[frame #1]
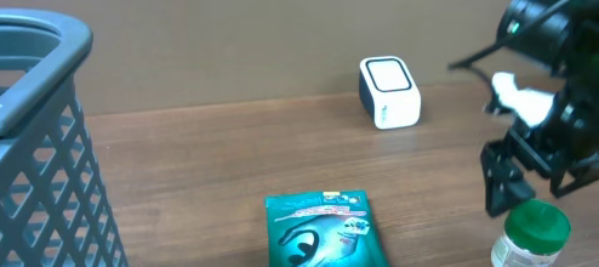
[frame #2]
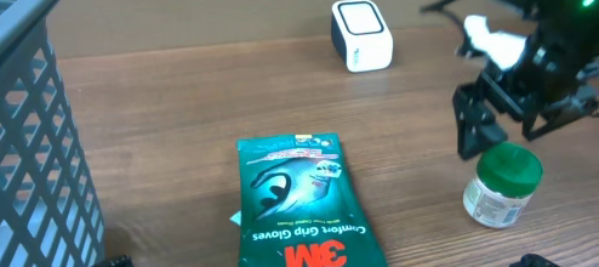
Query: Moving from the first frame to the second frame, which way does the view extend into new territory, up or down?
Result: Down
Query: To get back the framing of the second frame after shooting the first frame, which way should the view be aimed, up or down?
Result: Down
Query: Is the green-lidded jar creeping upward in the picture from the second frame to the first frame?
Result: No
